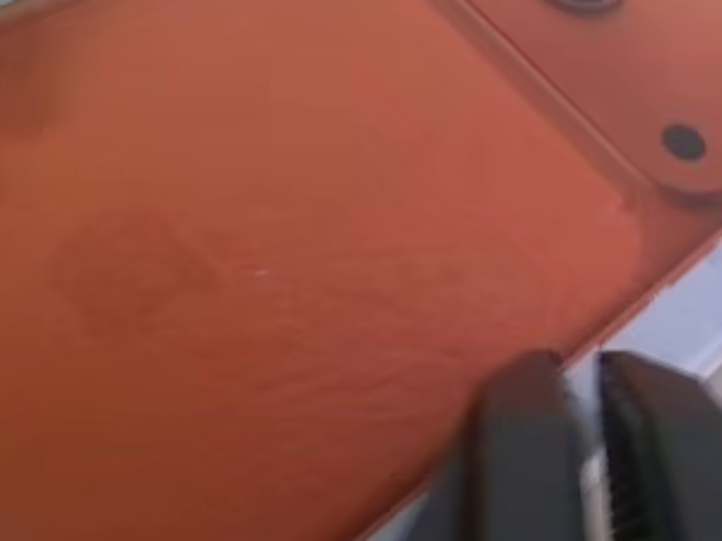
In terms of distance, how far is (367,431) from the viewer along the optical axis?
99 millimetres

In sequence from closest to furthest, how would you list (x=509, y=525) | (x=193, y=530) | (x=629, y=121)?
(x=509, y=525), (x=193, y=530), (x=629, y=121)

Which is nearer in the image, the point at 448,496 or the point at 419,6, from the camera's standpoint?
the point at 448,496

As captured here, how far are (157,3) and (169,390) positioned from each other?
0.054 meters

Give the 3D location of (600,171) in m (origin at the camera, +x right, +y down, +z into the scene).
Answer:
(0.031, -0.013, 0.122)

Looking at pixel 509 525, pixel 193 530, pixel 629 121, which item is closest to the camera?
pixel 509 525

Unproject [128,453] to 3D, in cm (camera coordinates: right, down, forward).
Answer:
(-2.2, 1.8, 9.5)

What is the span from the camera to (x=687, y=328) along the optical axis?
11.3cm

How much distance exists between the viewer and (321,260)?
4.26 inches

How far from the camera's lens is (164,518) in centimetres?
9.2

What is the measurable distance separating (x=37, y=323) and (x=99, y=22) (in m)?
0.042

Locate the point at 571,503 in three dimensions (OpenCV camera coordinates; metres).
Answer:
(0.015, 0.017, 0.068)

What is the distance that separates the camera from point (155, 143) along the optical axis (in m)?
0.114

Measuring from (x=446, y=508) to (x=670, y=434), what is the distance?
0.019 metres

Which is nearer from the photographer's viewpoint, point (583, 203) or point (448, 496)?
point (448, 496)

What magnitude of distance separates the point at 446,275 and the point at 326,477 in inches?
1.09

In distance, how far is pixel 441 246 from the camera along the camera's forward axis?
0.112 m

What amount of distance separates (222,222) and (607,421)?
48 millimetres

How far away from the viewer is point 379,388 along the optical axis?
0.333 feet

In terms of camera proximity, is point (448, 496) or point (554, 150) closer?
point (448, 496)

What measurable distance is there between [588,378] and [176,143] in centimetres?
5.5

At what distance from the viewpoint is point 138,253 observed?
0.106 m

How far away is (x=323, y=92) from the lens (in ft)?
0.402
